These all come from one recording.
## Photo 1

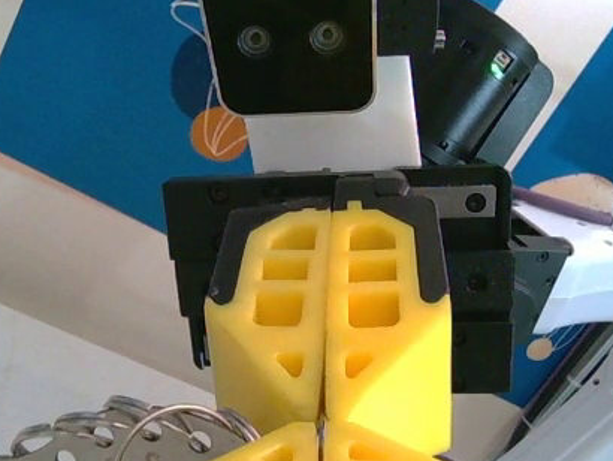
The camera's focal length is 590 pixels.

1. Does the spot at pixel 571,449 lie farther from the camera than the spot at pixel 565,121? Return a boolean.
false
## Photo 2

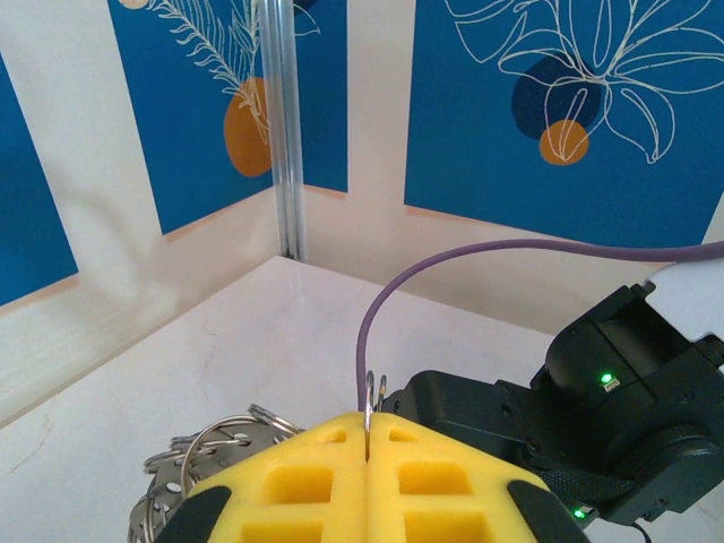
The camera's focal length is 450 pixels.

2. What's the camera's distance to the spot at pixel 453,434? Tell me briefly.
Close to 7.9 in.
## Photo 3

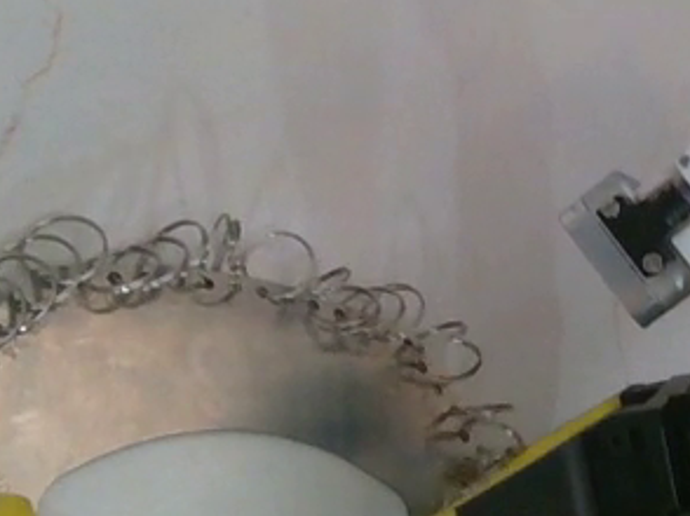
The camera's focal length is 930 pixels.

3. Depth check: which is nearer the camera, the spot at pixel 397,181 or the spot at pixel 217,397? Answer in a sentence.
The spot at pixel 217,397 is in front.
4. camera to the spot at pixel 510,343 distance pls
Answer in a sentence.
The camera is 14.1 in from the spot at pixel 510,343.
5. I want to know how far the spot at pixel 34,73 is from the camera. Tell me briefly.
Roughly 11.7 in.
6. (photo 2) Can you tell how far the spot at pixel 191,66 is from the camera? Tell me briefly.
Looks like 24.3 in.
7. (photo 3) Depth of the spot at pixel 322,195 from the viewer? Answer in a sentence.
It's 13.3 in away.
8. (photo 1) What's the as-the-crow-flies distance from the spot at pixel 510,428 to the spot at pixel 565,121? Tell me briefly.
About 17.0 in apart.
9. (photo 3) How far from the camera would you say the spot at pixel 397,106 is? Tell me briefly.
Depth: 15.0 in.
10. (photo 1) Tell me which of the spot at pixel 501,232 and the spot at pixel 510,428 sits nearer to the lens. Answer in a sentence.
That's the spot at pixel 501,232.
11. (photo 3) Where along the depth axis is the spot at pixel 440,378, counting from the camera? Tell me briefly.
Approximately 13.1 in.
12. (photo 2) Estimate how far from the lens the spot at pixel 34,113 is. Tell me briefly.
Maybe 18.3 in.
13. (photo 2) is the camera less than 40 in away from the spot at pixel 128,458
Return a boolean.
true
